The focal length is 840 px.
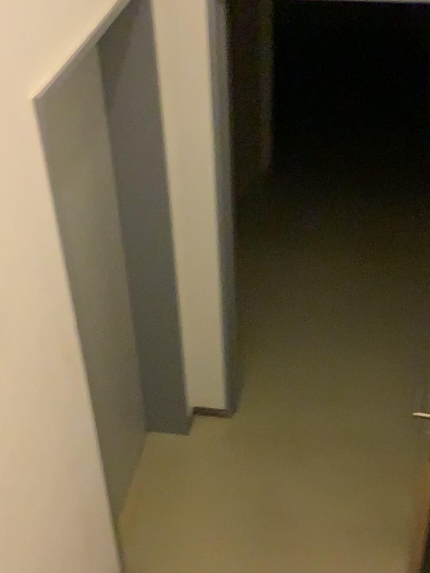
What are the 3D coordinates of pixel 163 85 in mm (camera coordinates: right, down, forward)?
(-183, -723, 3026)

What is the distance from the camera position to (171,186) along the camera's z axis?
3.22 metres

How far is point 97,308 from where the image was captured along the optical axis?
3.06 m

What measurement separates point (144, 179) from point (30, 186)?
4.14 ft

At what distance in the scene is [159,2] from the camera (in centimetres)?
286

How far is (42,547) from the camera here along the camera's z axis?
2.19 m

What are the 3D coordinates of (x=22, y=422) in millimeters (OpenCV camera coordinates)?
(-451, 320, 1993)

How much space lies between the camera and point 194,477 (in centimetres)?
374

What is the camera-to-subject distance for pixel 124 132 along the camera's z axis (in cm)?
307

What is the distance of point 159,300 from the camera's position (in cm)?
351

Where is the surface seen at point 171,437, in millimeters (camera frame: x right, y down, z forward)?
(-201, 704, 3897)

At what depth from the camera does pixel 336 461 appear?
377 cm

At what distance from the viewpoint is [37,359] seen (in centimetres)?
207
